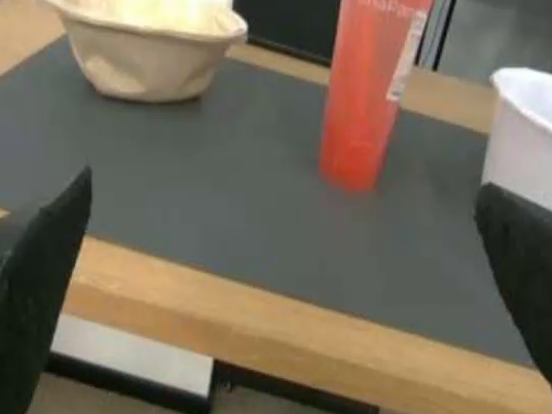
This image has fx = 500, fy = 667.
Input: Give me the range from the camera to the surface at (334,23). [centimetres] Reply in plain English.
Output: The camera is separated from the surface at (334,23) by 73.6 centimetres.
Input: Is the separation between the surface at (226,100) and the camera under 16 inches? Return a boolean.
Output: False
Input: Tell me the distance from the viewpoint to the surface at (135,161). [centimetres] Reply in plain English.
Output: From the lens, the surface at (135,161) is about 40.3 centimetres away.
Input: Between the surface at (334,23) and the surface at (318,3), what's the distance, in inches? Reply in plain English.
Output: The vector from the surface at (334,23) to the surface at (318,3) has a length of 1.3 inches.
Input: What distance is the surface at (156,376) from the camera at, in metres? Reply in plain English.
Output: Along the camera's viewing axis, the surface at (156,376) is 1.246 metres out.
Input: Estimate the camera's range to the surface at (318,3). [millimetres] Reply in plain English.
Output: The surface at (318,3) is at a depth of 728 millimetres.
